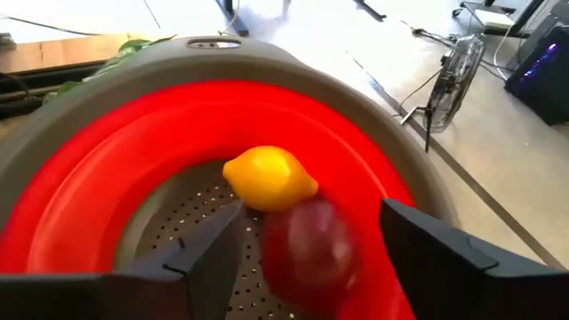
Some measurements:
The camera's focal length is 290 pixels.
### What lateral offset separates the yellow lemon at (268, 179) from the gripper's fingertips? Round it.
Best guess: 1 in left.

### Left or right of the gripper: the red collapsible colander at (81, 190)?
Looks like left.

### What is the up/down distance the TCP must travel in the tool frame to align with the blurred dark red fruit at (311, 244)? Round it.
Move 2 in down.

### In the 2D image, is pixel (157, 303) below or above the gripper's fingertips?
In the 2D image, pixel (157, 303) is below the gripper's fingertips.

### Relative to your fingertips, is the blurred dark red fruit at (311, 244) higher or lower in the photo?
In the photo, the blurred dark red fruit at (311, 244) appears lower than the fingertips.

